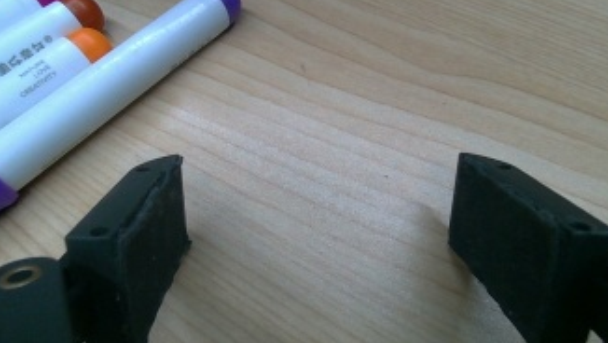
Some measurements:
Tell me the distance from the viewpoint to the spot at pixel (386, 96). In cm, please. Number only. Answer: 12.8
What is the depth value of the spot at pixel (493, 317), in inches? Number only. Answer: 3.9
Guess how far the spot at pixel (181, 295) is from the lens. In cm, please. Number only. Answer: 9.8
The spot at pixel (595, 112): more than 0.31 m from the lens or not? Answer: Nope.
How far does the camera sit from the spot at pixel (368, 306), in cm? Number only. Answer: 9.9
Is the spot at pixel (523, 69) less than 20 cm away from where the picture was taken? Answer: Yep.
